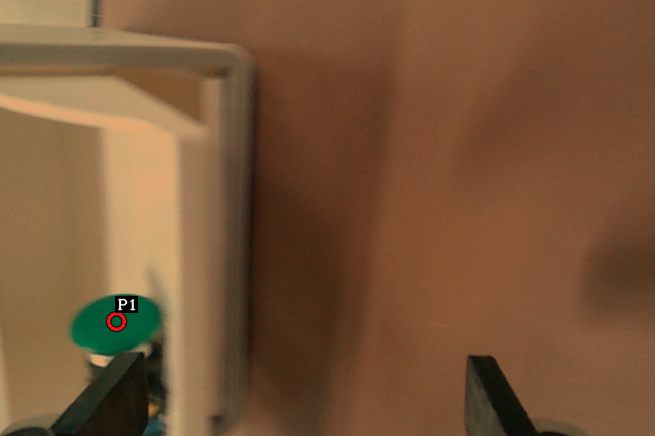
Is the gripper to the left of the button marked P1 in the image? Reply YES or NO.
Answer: NO
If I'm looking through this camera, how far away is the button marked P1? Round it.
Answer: 33cm
